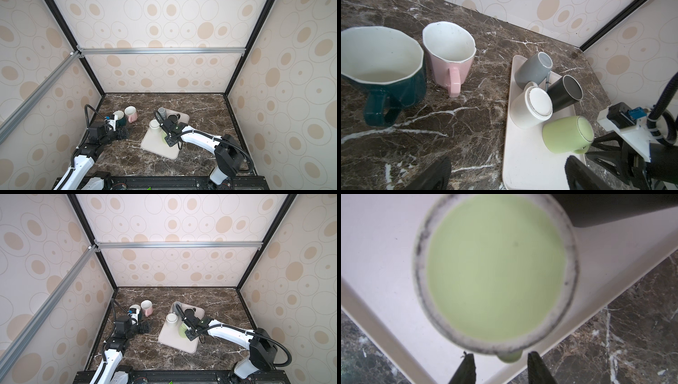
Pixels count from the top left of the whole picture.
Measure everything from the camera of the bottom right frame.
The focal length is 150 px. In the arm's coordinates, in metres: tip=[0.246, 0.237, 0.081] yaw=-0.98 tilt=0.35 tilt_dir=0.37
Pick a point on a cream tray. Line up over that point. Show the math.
Cream tray: at (355, 209)
Where the gripper would land: (495, 315)
Gap right in the image ≈ -0.125 m
Gap up in the image ≈ 0.099 m
Image right, in the arm's axes = (cos(yaw), sin(yaw)) = (cos(-0.98), sin(-0.98)) = (0.557, -0.830)
Image up, in the arm's axes = (-sin(yaw), cos(yaw)) = (0.830, 0.557)
Move = gap right × image right + gap up × image up = -0.125 × (0.557, -0.830) + 0.099 × (0.830, 0.557) = (0.013, 0.159) m
Goal = tip + move = (0.246, 0.237) + (0.013, 0.159) = (0.259, 0.396) m
Length of the move = √(0.013² + 0.159²) = 0.160 m
Lined up already (within 0.02 m)? 0.160 ≥ 0.02, so no
